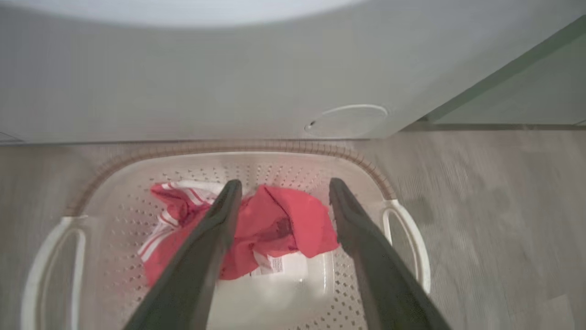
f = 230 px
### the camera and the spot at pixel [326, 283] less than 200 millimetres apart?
no

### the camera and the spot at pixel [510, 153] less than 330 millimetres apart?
no

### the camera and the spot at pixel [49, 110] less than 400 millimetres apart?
yes

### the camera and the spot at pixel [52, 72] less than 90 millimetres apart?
no

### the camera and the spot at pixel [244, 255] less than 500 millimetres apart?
yes

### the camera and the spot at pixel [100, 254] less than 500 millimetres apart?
yes

